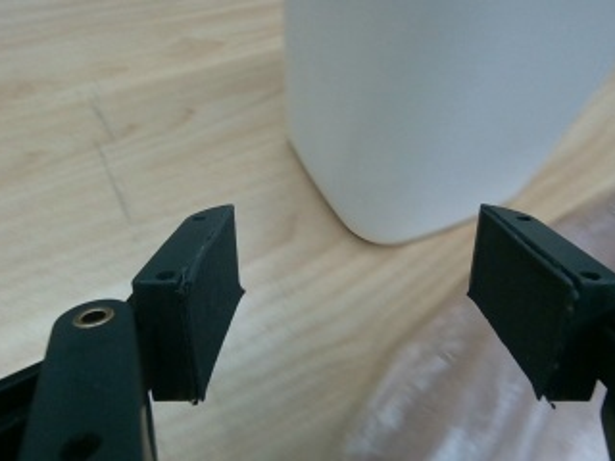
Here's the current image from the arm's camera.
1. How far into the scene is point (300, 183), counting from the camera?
21.5 centimetres
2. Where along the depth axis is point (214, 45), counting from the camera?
29.0 centimetres
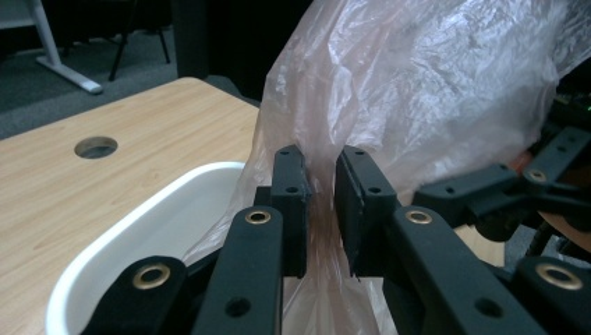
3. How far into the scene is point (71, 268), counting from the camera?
12.4 centimetres
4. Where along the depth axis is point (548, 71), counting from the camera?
13.9 centimetres
